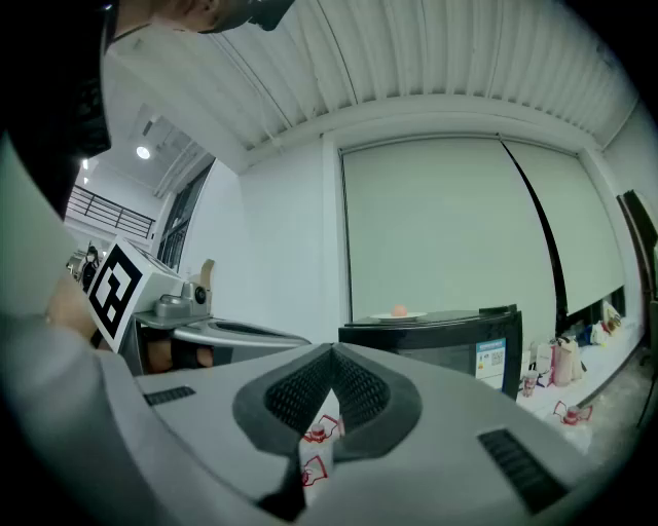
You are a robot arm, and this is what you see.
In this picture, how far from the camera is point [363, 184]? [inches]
47.5
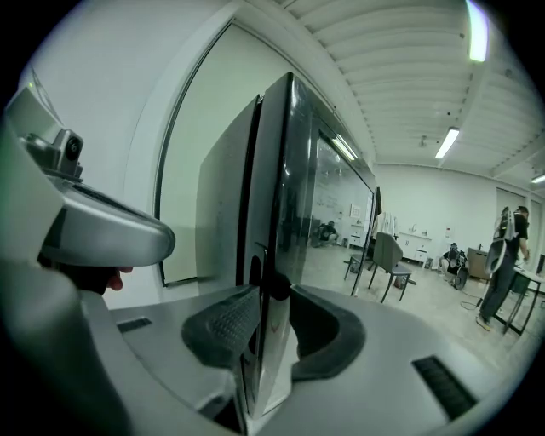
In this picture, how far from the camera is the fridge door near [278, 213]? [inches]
3.6
